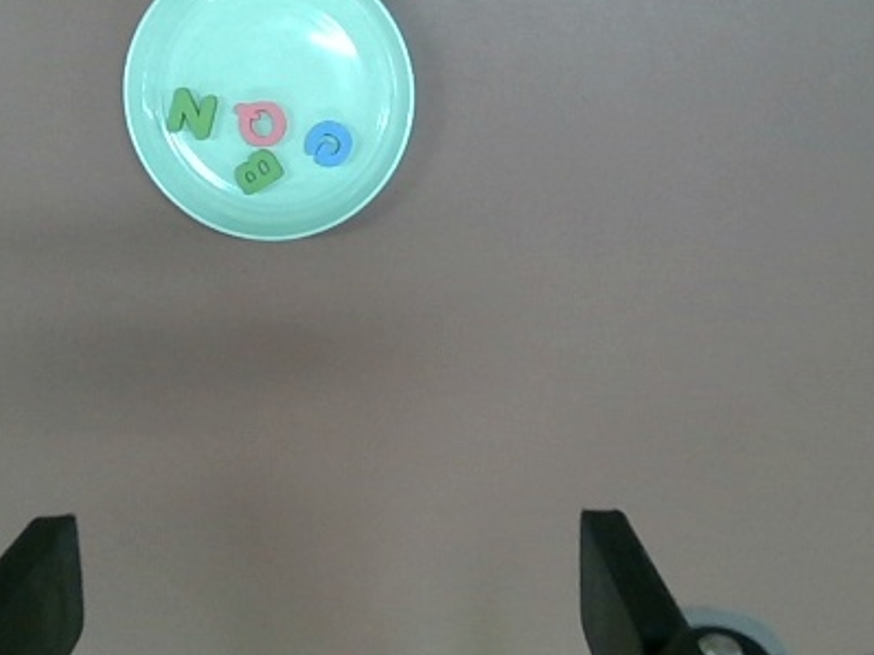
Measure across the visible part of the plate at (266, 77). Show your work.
Actual size ≈ 19.7 cm
Opposite edges: (125, 94), (412, 94)
Apparent size = 412 - 125 = 287 px
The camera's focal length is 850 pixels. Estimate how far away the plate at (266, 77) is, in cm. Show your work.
Depth = focal length · actual size / apparent size = 850 · 19.7 / 287 = 58.3 cm
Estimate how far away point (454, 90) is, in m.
0.60
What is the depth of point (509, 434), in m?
0.64
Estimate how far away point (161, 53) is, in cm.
58.7
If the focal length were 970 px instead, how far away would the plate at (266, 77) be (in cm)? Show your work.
Depth = focal length · actual size / apparent size = 970 · 19.7 / 287 = 66.6 cm
